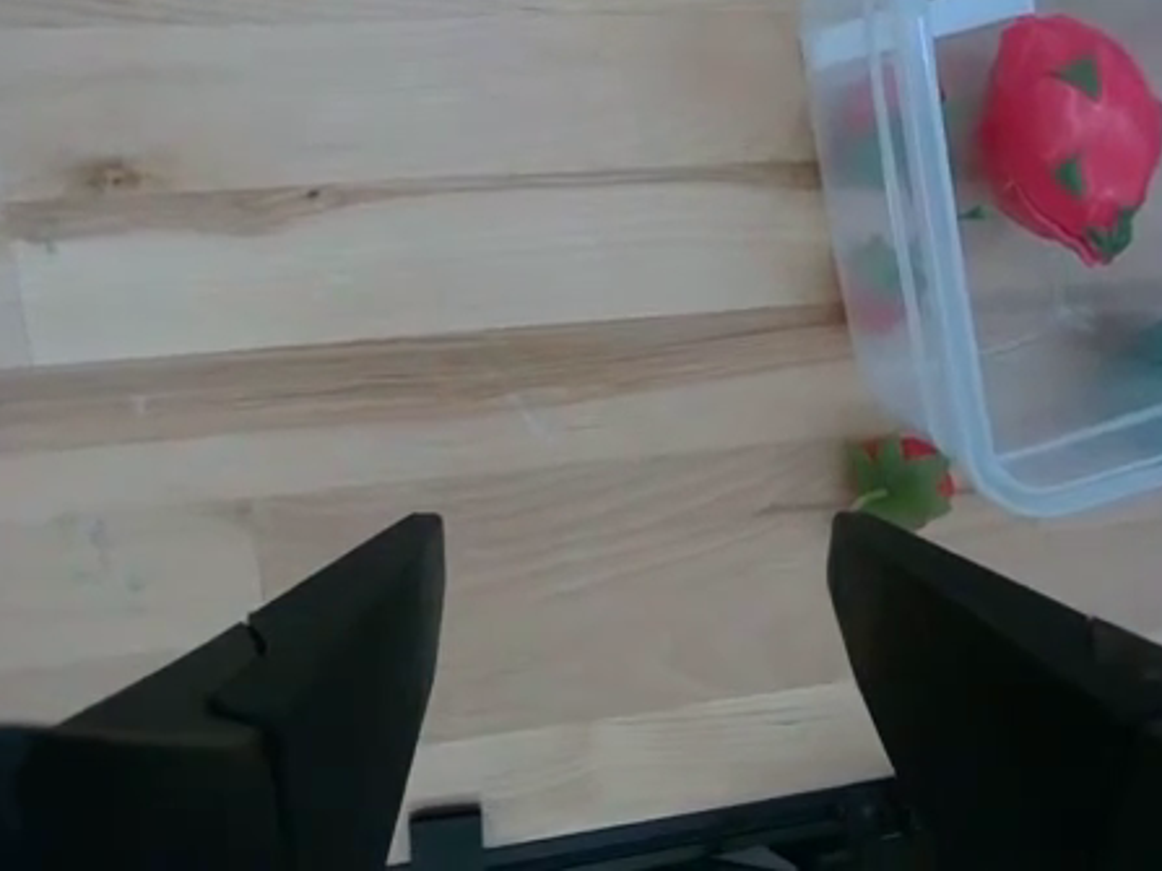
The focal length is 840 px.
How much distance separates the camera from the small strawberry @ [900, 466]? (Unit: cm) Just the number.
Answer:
27.4
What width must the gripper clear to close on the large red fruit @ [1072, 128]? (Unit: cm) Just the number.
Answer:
5.2
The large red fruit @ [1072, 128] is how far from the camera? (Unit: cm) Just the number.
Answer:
24.1
